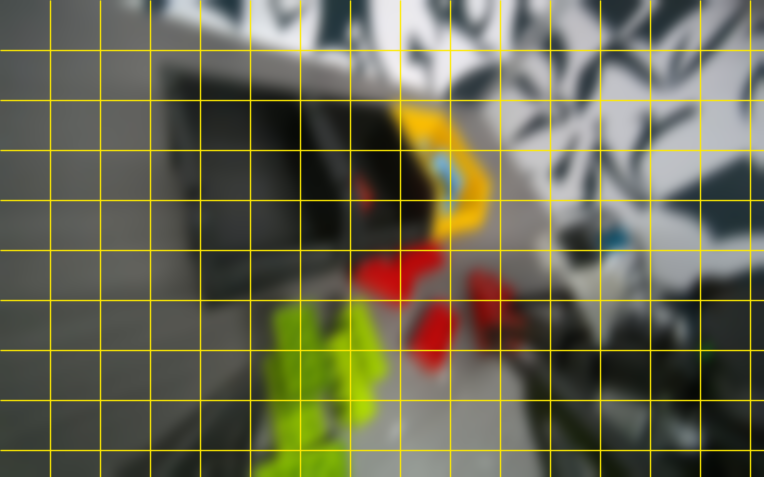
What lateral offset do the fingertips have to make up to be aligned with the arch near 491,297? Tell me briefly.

Maybe 13.9cm right.

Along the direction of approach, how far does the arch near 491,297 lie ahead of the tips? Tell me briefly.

22.1cm in the pointing direction.

